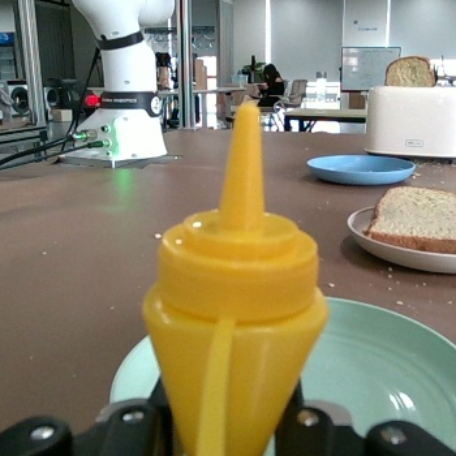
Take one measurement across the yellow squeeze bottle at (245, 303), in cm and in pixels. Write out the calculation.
True span ≈ 4.0 cm
Opposite edges: (147, 331), (316, 284)
Span in pixels = √((316 - 147)² + (331 - 284)²) = 175 px
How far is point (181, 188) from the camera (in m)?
0.846
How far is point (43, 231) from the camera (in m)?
0.602
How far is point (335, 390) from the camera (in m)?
0.298
